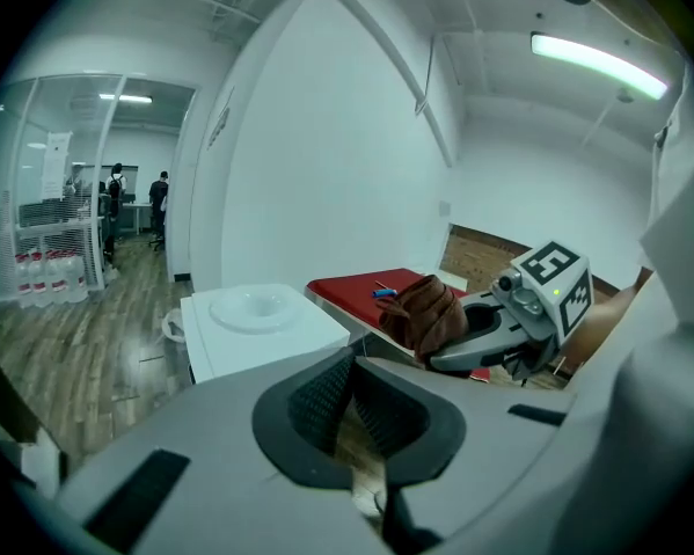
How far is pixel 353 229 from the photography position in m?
0.936

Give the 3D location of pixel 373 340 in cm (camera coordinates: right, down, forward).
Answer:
(25.3, 60.1, 161.8)

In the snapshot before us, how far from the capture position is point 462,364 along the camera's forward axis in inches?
5.60

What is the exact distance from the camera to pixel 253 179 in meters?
0.471

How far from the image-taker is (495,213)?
1.693 m

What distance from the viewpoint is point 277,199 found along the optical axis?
1.847 feet

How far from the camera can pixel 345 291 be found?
81.1 cm

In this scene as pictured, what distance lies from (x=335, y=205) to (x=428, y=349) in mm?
751

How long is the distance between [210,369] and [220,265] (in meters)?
0.424

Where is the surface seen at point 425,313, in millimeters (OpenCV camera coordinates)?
(71, 33, 149)

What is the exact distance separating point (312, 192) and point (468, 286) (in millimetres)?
2351

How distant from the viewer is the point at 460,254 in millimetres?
2141

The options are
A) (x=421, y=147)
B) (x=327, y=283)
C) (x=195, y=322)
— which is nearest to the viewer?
(x=195, y=322)

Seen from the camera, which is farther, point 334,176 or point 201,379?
point 334,176

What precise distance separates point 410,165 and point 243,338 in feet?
4.753

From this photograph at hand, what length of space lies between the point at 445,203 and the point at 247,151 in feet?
7.424

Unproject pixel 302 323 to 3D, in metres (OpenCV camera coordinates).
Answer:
(-0.089, 0.094, 0.343)

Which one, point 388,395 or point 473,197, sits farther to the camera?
point 473,197

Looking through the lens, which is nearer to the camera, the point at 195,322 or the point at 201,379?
the point at 201,379

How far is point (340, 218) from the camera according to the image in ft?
2.719

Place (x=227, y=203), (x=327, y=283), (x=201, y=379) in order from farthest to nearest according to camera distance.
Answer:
(x=327, y=283) > (x=227, y=203) > (x=201, y=379)

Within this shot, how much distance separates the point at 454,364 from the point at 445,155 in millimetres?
2298

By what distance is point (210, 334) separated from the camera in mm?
240
